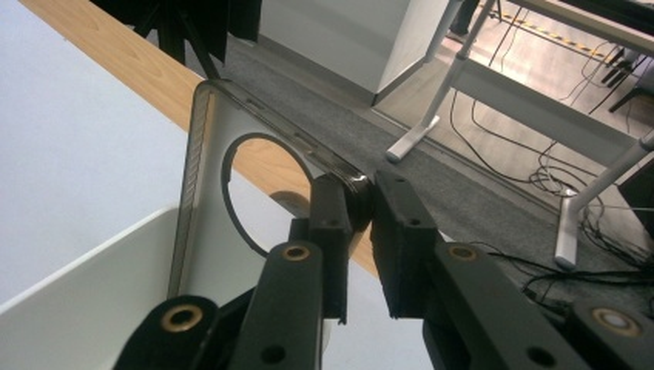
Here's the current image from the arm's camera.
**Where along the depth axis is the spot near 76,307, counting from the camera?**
Roughly 14.3cm

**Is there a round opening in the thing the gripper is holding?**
Yes, it has a large round opening in it.

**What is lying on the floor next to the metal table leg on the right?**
A tangle of dark cables is lying on the floor next to the metal leg.

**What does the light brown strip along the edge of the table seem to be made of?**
Wood or wood-look laminate

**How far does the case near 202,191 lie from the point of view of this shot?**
Roughly 15.8cm

